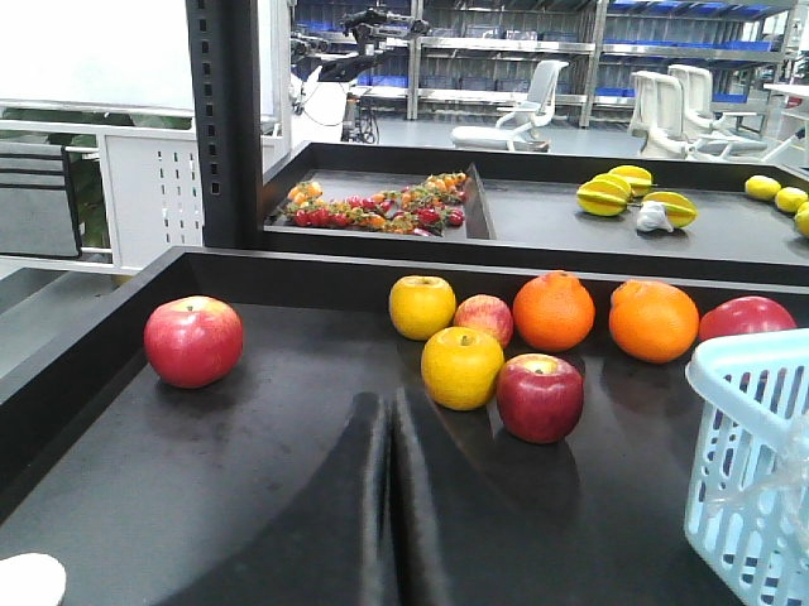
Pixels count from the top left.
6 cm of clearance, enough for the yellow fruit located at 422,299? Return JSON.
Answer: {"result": false}
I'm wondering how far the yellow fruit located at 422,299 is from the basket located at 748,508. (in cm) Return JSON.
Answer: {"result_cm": 41}
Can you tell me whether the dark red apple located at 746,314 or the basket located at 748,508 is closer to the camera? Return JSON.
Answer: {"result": "basket"}
